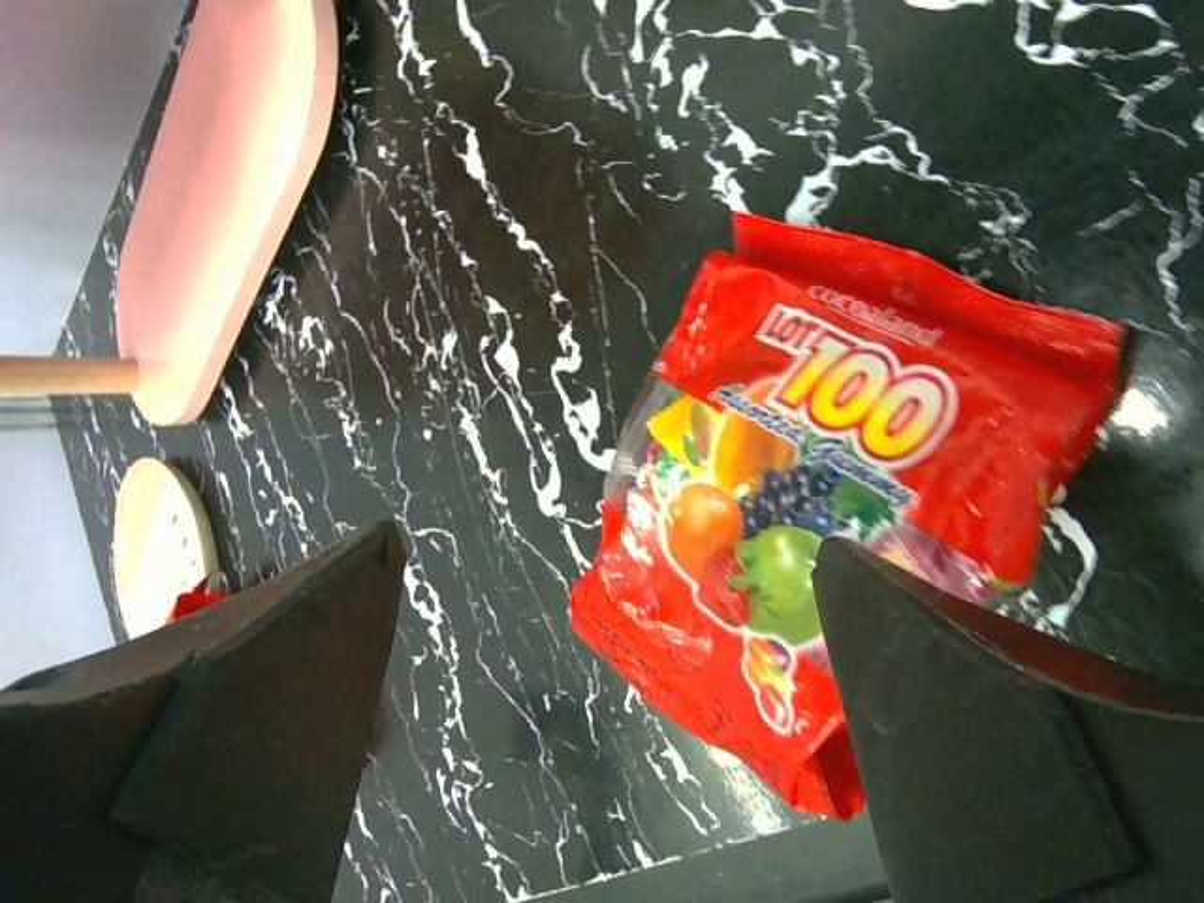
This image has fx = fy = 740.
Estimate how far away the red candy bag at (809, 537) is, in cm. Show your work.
True size ~ 16.9 cm
Endpoints: (712, 741), (939, 266)
Apparent size = sqrt((939 - 712)**2 + (741 - 266)**2) = 526 px
Distance = focal length * true size / apparent size = 740 * 16.9 / 526 = 23.8 cm
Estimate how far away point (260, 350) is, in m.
0.549
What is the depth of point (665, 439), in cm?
26.3
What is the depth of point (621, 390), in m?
0.340
